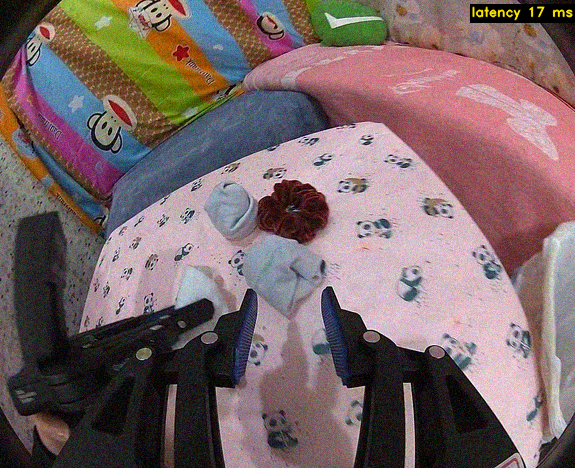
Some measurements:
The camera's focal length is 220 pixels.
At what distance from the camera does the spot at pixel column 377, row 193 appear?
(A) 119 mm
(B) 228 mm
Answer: (B)
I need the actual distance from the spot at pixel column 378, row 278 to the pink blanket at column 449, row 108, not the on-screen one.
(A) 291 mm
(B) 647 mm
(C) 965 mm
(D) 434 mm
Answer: (A)
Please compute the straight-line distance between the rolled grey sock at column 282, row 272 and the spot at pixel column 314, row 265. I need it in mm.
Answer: 28 mm
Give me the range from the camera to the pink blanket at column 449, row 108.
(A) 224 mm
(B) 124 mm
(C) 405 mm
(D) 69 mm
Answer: (A)
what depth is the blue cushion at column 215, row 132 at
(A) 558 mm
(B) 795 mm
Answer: (A)
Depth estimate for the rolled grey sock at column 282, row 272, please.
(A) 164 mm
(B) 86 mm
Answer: (A)
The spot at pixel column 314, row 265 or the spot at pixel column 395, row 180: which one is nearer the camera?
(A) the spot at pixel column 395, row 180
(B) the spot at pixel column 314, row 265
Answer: (B)
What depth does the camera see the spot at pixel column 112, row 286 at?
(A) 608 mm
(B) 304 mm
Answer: (B)
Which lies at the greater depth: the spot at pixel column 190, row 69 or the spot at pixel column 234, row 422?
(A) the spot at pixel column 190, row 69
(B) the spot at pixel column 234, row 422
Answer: (A)
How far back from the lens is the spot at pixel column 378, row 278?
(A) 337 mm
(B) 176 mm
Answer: (B)
